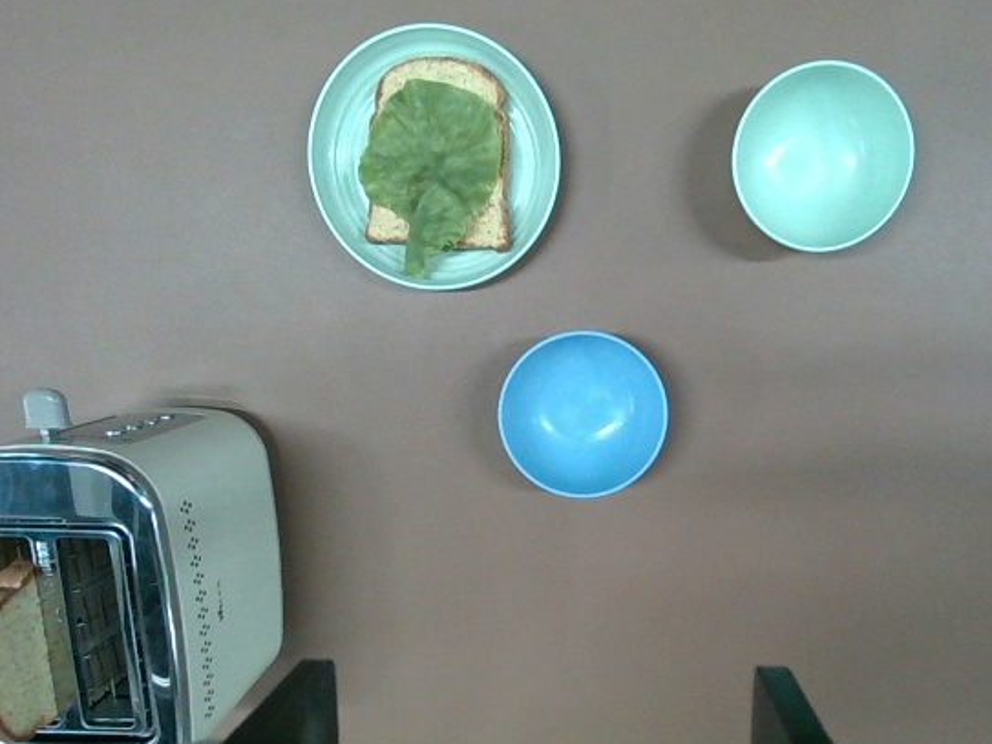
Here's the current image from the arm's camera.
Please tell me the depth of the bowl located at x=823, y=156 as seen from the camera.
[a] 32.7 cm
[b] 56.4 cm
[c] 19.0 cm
b
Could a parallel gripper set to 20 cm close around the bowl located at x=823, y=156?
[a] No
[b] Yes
b
